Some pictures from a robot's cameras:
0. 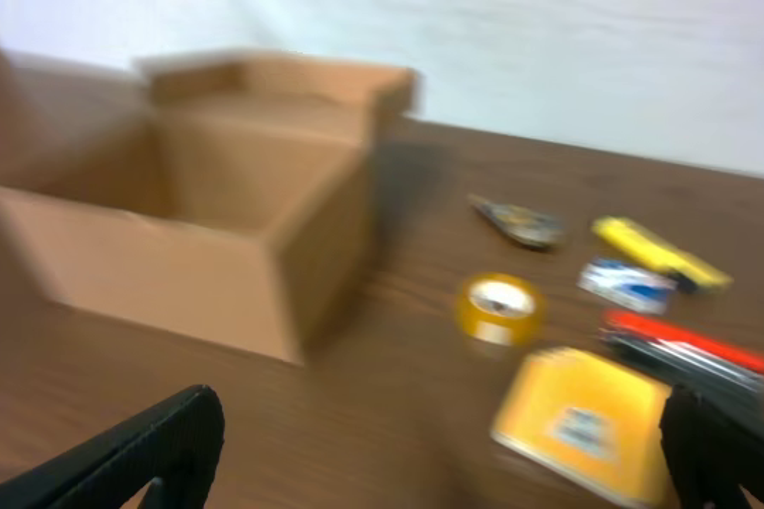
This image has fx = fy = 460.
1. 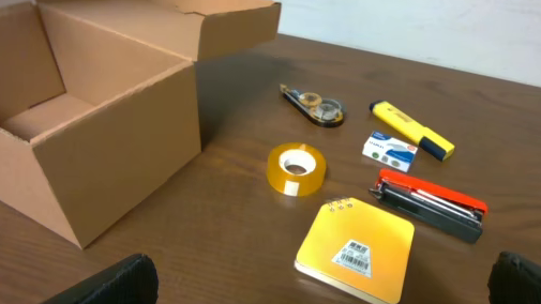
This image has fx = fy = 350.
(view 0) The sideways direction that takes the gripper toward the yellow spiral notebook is right.
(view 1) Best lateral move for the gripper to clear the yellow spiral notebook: left.
